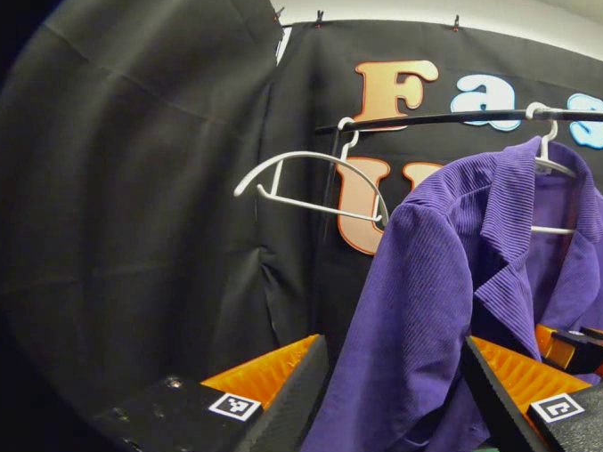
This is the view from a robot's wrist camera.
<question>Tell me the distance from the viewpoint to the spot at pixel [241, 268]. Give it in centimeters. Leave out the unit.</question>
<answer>83</answer>
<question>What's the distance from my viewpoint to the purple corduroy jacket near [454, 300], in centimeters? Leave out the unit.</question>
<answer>20</answer>
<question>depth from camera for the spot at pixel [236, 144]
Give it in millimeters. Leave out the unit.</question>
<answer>789</answer>
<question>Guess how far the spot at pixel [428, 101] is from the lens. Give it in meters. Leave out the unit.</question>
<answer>0.68</answer>
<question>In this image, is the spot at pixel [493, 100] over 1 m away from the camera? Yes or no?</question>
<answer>no</answer>
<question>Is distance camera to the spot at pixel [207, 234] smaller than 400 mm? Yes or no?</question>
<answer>no</answer>
